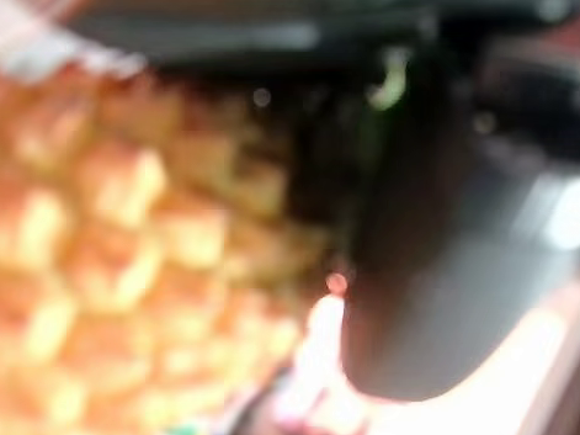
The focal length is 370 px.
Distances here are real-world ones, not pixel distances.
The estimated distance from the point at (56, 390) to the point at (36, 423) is 0.9 cm.
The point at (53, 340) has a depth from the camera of 8.0 cm.
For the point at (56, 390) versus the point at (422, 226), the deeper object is the point at (56, 390).
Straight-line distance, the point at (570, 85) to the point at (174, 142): 7.6 cm.
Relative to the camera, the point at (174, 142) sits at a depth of 8.4 cm.
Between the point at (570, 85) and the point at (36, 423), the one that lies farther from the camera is the point at (36, 423).
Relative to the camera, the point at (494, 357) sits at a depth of 7.6 cm.
